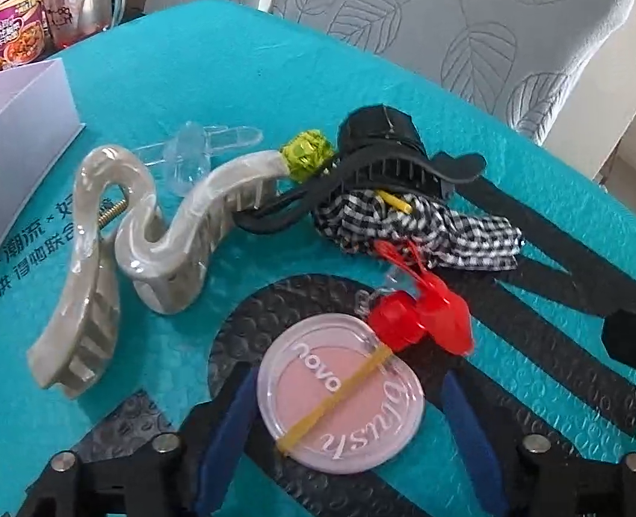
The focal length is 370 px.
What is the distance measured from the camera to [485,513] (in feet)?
0.315

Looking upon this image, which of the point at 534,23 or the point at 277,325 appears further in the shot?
the point at 534,23

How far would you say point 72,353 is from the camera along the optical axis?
0.303 feet

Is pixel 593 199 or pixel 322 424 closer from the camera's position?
pixel 322 424

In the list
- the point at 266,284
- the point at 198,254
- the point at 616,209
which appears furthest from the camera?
the point at 616,209

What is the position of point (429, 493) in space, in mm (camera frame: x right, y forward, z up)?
(36, 102, -79)

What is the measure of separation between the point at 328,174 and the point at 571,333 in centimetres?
13.0

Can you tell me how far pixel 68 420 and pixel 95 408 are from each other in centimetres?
1.4

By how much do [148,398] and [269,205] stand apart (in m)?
0.085

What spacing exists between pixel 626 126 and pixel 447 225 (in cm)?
140.6

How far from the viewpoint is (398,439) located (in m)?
0.105

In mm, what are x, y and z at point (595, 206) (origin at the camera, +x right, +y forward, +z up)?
(173, 182, 35)

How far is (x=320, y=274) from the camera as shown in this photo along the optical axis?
15.3 cm

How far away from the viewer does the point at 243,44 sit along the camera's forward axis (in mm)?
278

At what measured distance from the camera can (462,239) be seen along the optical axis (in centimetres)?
13.9

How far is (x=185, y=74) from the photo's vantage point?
0.249 metres

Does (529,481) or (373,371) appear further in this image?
(373,371)

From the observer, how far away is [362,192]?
144mm

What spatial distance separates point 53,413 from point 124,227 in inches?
3.07

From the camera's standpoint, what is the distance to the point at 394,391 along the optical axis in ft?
0.368

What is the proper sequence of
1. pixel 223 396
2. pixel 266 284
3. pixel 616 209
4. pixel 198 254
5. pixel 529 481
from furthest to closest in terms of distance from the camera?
pixel 616 209
pixel 266 284
pixel 198 254
pixel 223 396
pixel 529 481

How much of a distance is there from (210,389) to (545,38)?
41.6 cm

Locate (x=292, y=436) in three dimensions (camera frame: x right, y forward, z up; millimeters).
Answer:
(-9, 104, -54)
